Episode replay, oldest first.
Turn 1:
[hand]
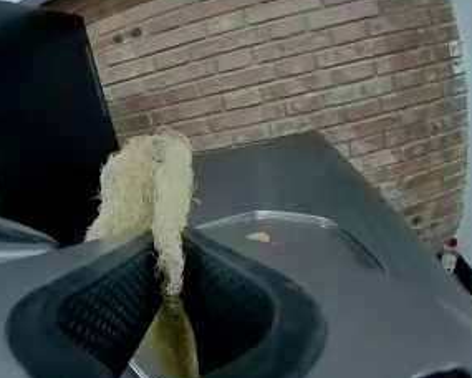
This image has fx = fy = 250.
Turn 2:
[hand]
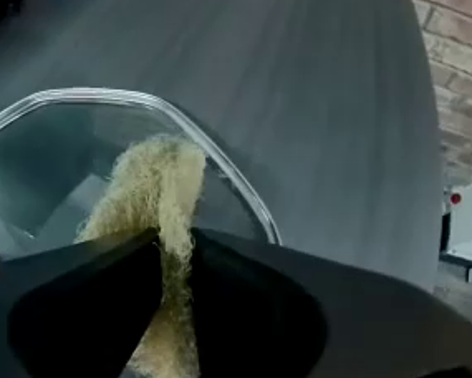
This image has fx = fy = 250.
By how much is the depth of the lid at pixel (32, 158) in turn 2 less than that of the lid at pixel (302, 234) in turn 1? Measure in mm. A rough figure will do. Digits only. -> 237
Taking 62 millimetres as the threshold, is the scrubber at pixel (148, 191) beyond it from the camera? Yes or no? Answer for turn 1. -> Yes
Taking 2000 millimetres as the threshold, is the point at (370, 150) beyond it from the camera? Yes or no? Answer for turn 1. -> No
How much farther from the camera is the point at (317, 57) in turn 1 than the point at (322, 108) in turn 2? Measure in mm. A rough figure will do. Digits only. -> 503
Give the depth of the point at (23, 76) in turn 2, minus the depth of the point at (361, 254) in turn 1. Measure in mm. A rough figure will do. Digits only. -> -147
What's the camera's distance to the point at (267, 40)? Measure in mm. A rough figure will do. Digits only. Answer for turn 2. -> 201
